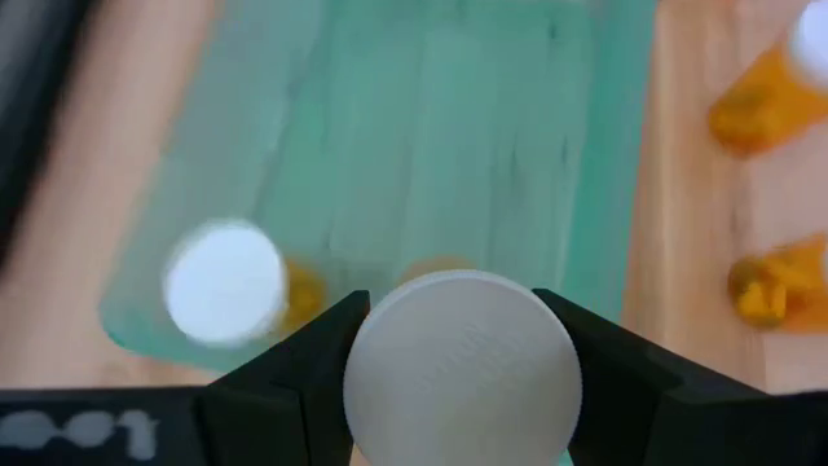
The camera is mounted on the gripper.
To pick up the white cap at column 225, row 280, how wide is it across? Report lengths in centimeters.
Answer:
4.6cm
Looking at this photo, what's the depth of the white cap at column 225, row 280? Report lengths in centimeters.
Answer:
15.0cm
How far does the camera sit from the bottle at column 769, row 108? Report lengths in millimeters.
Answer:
188mm
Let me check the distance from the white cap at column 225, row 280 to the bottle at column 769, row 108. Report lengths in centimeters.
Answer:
24.3cm
